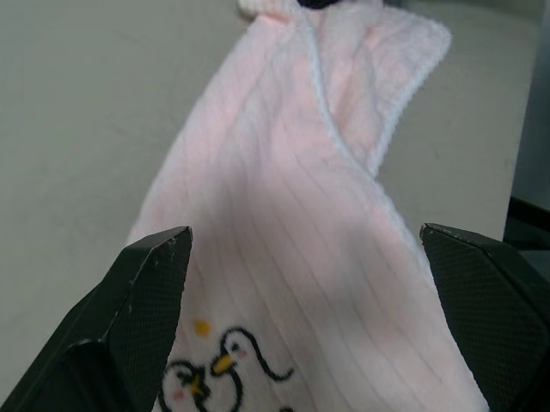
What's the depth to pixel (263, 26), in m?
0.278 m
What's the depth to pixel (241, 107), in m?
0.222 m
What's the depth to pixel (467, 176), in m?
0.201 m
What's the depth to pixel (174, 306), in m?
0.089 m
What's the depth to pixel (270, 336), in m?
0.146 m
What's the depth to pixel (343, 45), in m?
0.262 m
